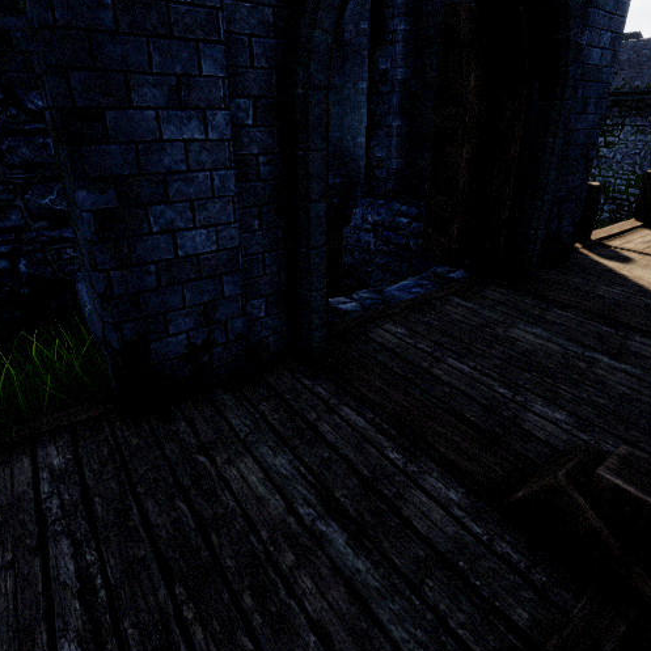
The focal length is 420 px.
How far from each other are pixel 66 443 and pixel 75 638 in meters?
1.32

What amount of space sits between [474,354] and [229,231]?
244cm

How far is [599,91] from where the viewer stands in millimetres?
5133

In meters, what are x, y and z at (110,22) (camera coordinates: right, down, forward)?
(-1.15, -1.62, 2.11)

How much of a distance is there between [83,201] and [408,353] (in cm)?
281

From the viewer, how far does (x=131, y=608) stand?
1978 mm

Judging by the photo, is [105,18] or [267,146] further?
[267,146]

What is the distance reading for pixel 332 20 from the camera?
2567 millimetres

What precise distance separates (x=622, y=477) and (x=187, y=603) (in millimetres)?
2001

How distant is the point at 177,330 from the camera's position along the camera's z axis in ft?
9.95

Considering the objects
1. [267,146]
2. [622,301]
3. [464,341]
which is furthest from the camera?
[622,301]

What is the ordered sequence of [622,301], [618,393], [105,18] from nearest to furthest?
[105,18], [618,393], [622,301]

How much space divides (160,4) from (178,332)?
2.02 m

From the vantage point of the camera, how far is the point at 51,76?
211 cm

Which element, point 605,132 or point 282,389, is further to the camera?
point 605,132

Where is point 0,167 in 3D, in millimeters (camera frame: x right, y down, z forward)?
(-3398, -1672, 4282)

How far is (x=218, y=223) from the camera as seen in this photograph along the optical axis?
2.89 m

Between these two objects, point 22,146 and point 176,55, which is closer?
point 176,55

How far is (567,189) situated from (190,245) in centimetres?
520

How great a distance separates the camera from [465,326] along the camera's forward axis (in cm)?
436

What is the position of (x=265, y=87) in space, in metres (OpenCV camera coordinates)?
(-0.41, -1.65, 2.75)

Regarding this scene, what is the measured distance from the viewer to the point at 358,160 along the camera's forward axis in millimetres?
12564

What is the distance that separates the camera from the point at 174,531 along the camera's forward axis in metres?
2.31
